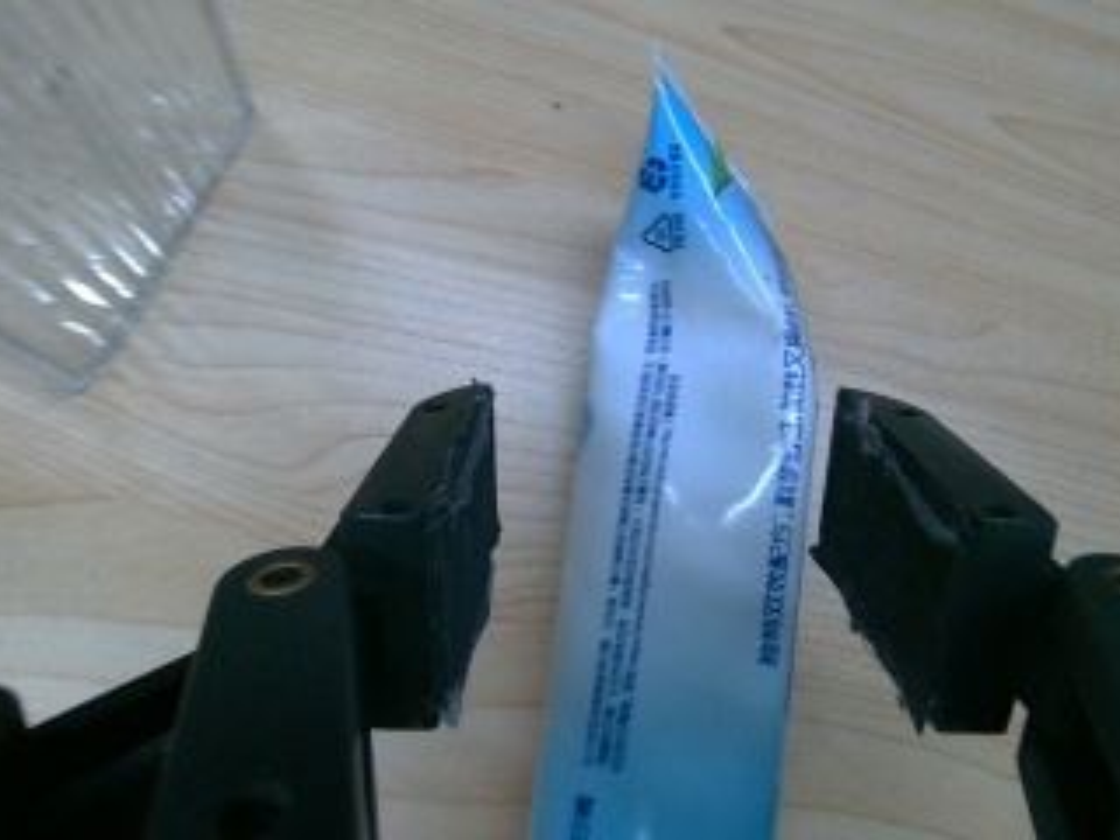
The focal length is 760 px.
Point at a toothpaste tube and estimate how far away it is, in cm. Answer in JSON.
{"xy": [666, 715], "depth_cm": 11.3}
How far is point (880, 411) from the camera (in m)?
0.10
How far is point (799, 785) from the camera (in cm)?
14.6
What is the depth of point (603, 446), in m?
0.13
